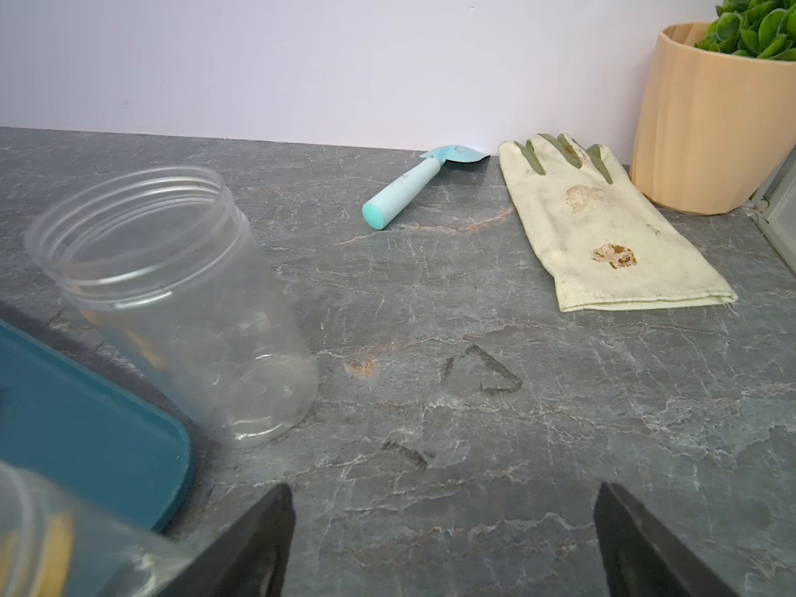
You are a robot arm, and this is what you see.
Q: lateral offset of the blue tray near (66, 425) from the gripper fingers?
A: left: 0.218 m
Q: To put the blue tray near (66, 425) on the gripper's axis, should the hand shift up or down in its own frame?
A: down
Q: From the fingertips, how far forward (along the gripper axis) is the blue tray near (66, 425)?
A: 0.089 m
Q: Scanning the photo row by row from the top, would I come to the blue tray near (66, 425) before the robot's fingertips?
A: yes
